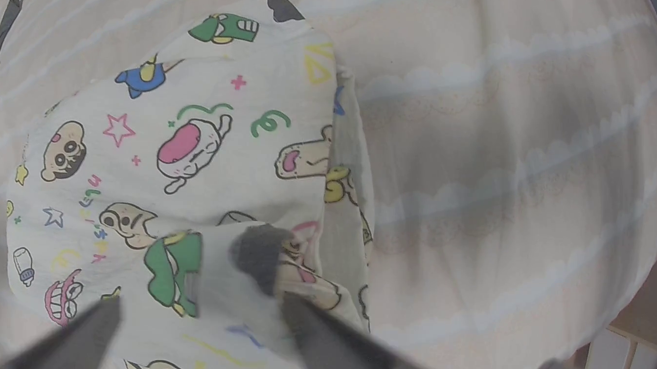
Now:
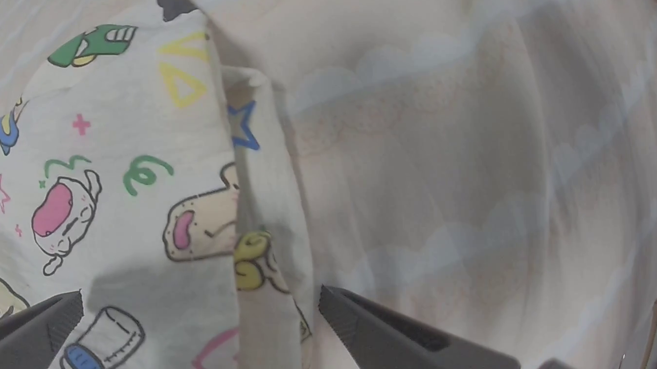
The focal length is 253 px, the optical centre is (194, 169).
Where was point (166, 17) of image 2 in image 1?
[276, 18]
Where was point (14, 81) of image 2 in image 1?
[103, 42]
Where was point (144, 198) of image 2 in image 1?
[262, 139]
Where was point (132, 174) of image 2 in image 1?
[260, 122]
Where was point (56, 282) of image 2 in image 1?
[177, 198]
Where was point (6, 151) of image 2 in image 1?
[134, 95]
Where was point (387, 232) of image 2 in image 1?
[415, 183]
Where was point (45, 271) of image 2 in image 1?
[167, 190]
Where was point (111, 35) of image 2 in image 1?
[241, 25]
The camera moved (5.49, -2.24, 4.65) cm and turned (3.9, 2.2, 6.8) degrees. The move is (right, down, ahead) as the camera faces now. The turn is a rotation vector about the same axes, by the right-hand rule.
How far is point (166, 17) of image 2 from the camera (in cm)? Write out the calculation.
In image 1: (276, 18)
Lens distortion: too large to triangulate
Depth by eye ~ 12.2 cm
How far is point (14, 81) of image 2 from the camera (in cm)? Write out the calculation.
In image 1: (103, 42)
Lens distortion: too large to triangulate
Depth by eye ~ 21.7 cm
